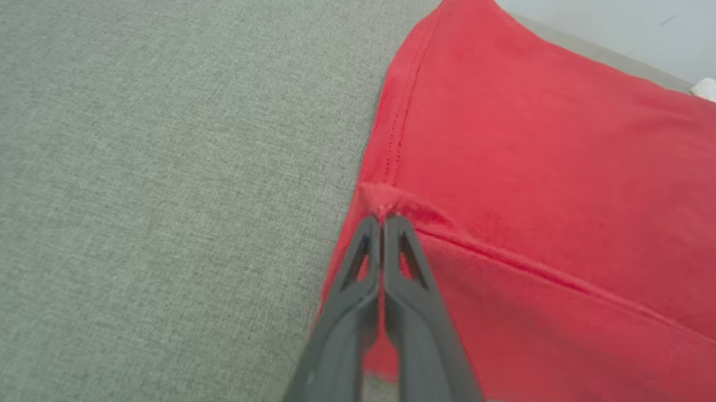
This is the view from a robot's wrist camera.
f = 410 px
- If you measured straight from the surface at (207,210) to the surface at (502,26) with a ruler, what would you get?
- 25.7 cm
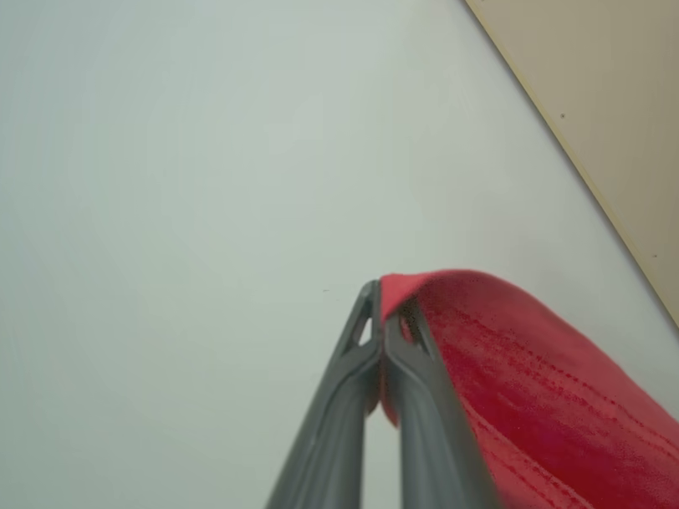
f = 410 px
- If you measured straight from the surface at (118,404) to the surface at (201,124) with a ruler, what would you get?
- 36.3 cm
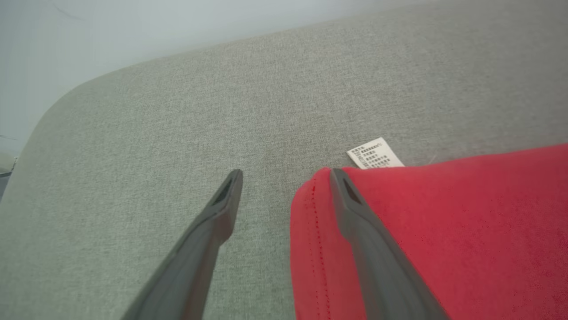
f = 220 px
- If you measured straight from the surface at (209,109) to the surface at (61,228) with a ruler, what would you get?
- 15.4 cm
